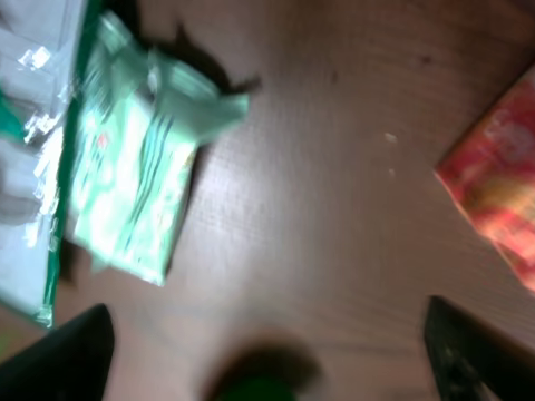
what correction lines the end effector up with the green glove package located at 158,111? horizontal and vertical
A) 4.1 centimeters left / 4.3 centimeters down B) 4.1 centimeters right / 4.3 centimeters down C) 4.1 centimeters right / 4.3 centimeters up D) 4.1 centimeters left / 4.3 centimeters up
D) 4.1 centimeters left / 4.3 centimeters up
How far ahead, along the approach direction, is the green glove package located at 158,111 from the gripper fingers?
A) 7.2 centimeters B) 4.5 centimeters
A) 7.2 centimeters
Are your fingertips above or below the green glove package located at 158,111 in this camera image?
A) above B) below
B) below
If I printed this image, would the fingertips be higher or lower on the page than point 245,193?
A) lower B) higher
A) lower
